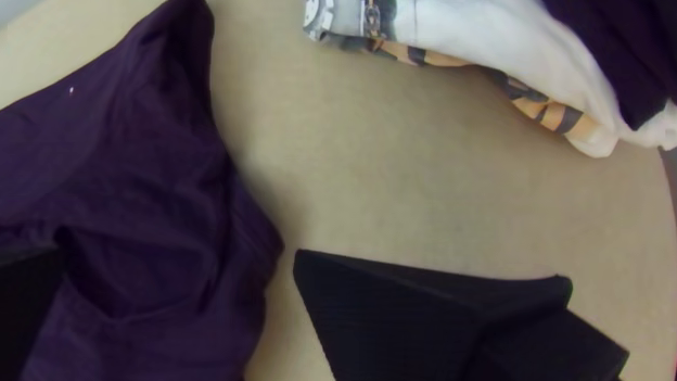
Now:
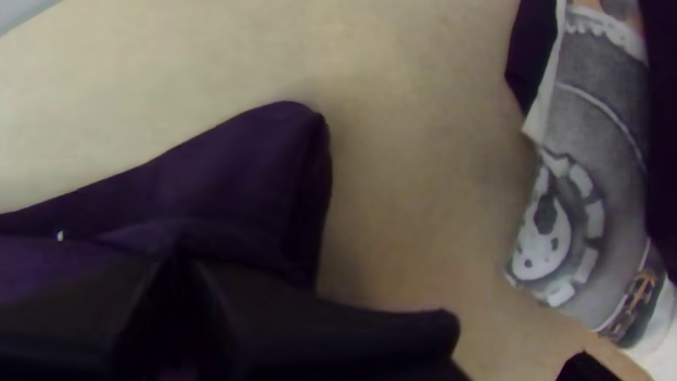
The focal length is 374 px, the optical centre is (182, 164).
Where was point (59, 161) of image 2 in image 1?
[72, 58]
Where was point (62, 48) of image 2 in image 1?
[74, 6]
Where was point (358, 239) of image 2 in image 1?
[229, 47]
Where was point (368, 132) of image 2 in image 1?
[231, 4]
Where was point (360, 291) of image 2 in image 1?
[234, 69]
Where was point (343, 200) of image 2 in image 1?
[220, 33]
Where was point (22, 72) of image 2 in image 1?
[48, 23]
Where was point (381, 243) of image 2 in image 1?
[241, 46]
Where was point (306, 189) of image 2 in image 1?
[194, 20]
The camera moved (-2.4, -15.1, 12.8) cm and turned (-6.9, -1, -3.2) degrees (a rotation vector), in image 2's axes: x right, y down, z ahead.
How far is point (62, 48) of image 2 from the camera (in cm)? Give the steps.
Same point in image 1: (74, 6)
Lens distortion: too large to triangulate
Depth by eye ≈ 23.0 cm
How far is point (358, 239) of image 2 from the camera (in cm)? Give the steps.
Same point in image 1: (229, 47)
Lens distortion: too large to triangulate
Depth by eye ≈ 13.7 cm
